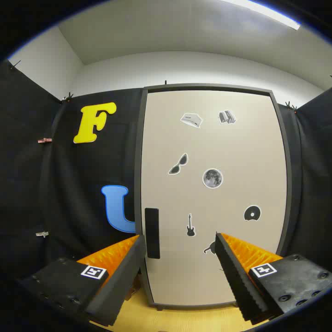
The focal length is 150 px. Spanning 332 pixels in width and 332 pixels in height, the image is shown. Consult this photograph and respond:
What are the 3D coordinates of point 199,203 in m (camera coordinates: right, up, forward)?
(0.070, -0.093, 0.311)

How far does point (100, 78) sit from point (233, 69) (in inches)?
52.75

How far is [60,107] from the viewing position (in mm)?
1011

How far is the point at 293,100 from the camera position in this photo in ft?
3.479

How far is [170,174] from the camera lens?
329mm

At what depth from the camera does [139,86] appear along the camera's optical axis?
3.702 feet

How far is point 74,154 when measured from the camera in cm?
96.8

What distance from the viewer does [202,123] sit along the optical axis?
33.8 cm

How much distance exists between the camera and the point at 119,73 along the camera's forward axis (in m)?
1.158

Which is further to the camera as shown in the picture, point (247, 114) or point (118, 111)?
point (118, 111)

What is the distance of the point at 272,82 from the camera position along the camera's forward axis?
1.115 m

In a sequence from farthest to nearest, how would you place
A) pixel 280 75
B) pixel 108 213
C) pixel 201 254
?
pixel 280 75
pixel 108 213
pixel 201 254

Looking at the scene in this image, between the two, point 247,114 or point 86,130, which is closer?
point 247,114

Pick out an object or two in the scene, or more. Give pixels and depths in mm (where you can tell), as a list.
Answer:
- moon (212,178): 316 mm
- closed cabinet door (245,152): 315 mm
- small guitar (189,227): 304 mm
- light wooden counter (176,318)
- bright light strip (264,11)
- disc (251,213): 288 mm

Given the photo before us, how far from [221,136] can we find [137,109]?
0.806 meters

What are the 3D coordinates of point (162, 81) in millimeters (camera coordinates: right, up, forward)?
(-50, 858, 1142)

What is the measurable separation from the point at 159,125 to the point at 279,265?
0.360m

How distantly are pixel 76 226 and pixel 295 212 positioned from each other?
1.585 meters
